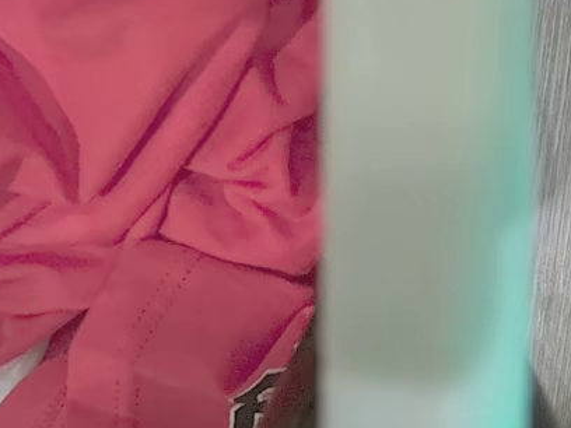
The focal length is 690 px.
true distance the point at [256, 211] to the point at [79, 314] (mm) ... 58
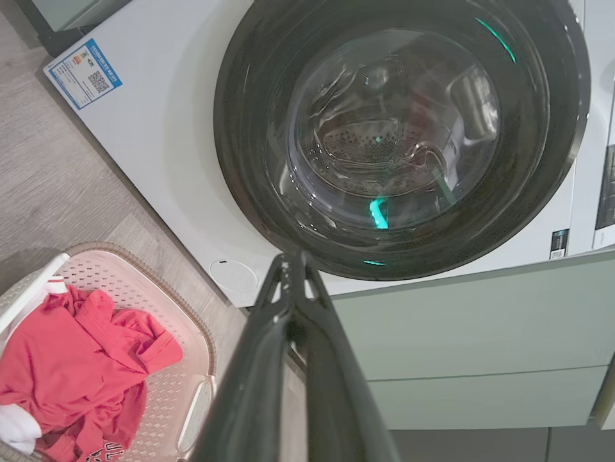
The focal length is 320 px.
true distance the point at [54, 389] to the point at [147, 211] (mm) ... 356
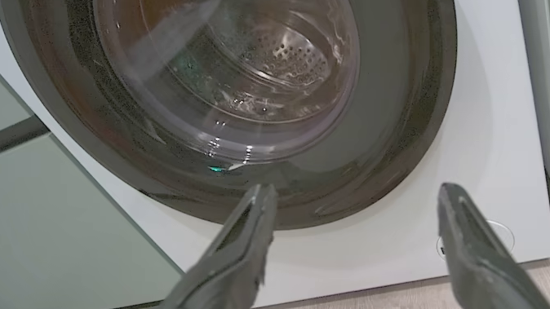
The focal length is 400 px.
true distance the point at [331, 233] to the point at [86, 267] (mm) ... 500
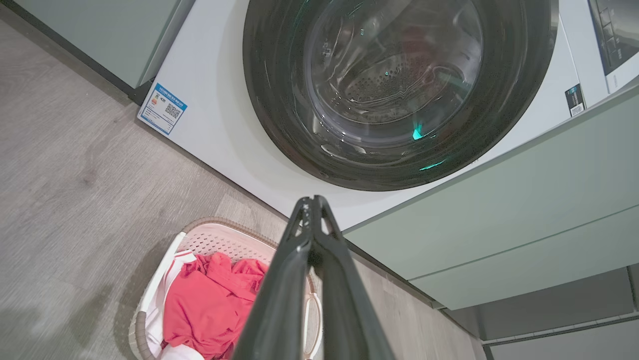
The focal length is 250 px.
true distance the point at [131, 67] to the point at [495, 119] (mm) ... 704
